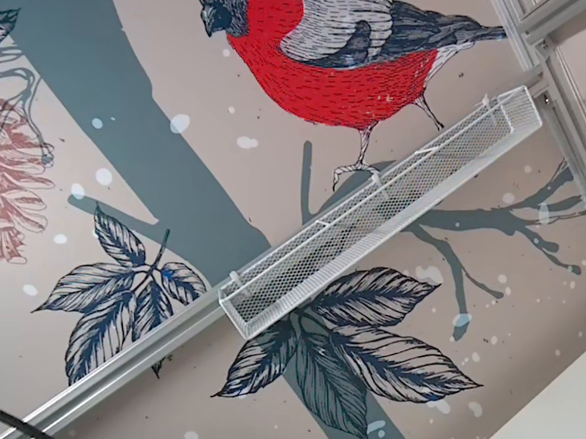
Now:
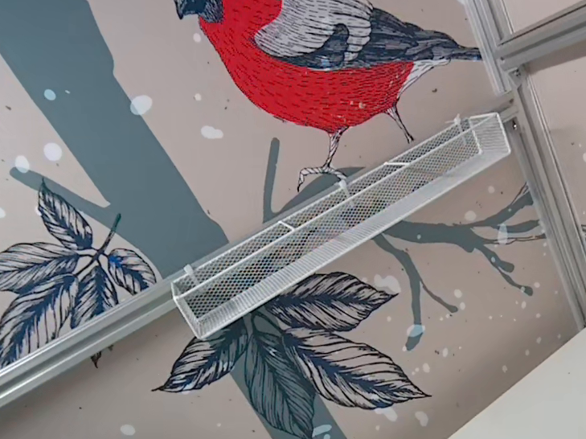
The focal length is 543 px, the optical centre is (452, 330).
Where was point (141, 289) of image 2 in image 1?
[193, 299]
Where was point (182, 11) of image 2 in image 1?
[211, 29]
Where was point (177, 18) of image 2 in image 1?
[206, 36]
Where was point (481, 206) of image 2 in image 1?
[519, 187]
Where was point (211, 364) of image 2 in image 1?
[264, 367]
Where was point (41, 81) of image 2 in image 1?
[89, 112]
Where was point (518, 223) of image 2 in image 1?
[559, 200]
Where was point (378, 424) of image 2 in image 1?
[431, 418]
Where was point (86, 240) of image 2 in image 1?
[140, 257]
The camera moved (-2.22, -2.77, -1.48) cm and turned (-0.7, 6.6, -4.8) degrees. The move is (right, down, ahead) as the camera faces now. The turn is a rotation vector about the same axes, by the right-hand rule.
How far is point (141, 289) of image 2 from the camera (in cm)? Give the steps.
In image 1: (193, 299)
Lens distortion: small
Without the rotation = (193, 299) rotated by (0.7, -6.6, 4.8) degrees = (115, 264)
Parallax in x = 115 - 141 = -26 px
Pixels from centre = 115 - 452 = -337 px
Depth = (focal length * move right - pixels from centre * move ahead) / parallax = (543 * (-2.22) - (-337) * (-1.48)) / (-26) = (-1205.46 - 498.76) / (-26) = -1704.22 / (-26) = 65.5 cm
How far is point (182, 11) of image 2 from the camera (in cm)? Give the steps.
In image 1: (211, 29)
Lens distortion: small, but non-square pixels can throw off triangulation
Depth: about 62.1 cm
